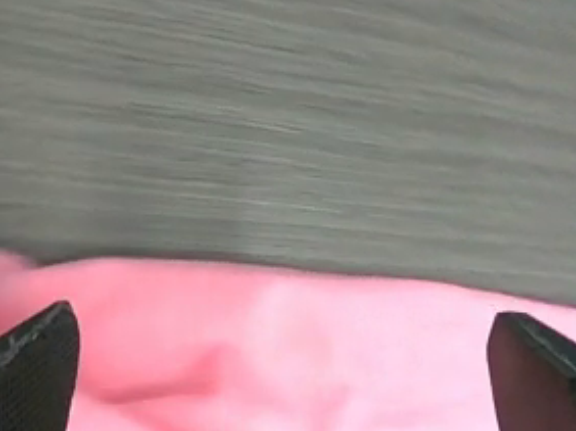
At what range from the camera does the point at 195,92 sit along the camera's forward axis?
0.274 m

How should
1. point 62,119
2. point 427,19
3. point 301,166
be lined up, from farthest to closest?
1. point 427,19
2. point 301,166
3. point 62,119

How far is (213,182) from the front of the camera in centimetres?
27.4

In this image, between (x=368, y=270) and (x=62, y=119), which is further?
(x=368, y=270)

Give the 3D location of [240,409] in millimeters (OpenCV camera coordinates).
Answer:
(-16, 66, 271)

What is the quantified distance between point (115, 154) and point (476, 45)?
0.148 m

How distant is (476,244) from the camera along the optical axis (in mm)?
308

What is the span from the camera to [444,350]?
0.300 meters

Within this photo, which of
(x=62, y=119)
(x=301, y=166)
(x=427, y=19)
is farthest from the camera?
(x=427, y=19)

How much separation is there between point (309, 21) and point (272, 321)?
0.108 metres

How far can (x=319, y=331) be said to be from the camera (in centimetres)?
28.3

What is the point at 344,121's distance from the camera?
11.51 inches

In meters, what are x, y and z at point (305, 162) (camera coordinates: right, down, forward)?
(0.006, -0.019, 0.286)

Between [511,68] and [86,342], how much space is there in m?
0.194

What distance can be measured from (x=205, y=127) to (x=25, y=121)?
58 mm

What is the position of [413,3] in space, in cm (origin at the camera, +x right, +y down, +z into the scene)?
(4.8, -8.1, 30.6)

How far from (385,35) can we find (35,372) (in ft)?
0.702

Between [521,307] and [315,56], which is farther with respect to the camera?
[521,307]

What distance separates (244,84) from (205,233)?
0.176ft

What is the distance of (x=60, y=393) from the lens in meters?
0.135

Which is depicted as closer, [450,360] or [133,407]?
[133,407]

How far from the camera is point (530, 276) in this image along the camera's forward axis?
316 mm

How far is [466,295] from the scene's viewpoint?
30.5 centimetres
